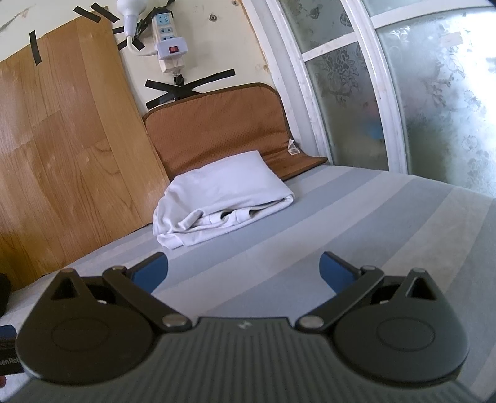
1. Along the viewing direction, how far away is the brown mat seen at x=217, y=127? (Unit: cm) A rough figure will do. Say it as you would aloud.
forty-six centimetres
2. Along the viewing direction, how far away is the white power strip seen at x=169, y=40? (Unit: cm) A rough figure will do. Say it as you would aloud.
thirty-five centimetres
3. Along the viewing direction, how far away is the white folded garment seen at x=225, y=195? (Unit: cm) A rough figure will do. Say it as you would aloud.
thirty-two centimetres
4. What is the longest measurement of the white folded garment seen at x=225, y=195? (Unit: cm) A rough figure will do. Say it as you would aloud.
nineteen centimetres
